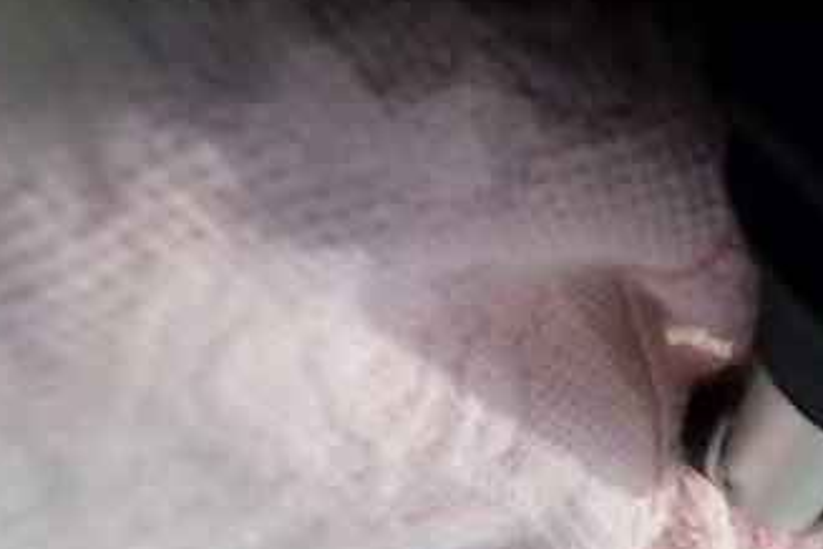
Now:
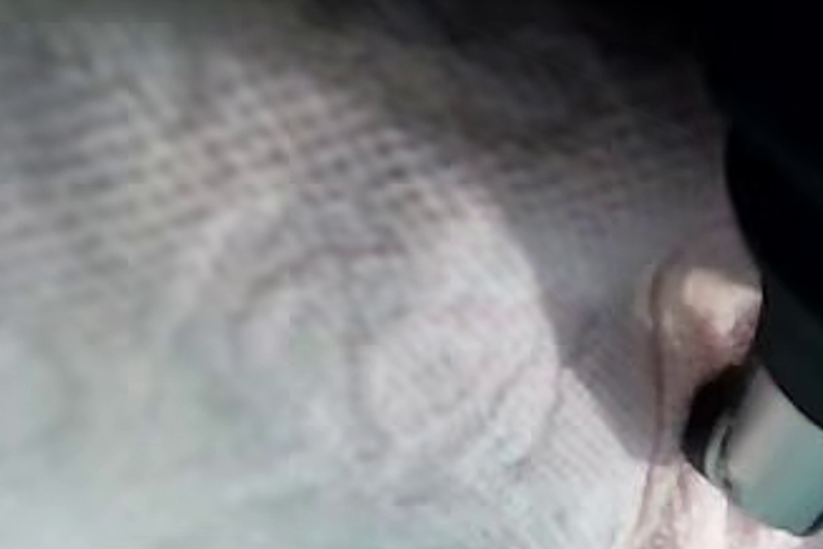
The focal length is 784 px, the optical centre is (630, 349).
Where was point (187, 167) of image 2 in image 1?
moved
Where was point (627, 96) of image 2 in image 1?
moved
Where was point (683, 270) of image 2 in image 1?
moved
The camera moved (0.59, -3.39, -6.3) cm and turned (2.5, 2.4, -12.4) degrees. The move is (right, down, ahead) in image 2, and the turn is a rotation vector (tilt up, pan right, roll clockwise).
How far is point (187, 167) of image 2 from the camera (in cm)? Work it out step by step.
In image 1: it moved, so can't triangulate
Estimated depth: about 10.8 cm
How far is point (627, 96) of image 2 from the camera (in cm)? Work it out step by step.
In image 1: it moved, so can't triangulate
Estimated depth: about 11.1 cm
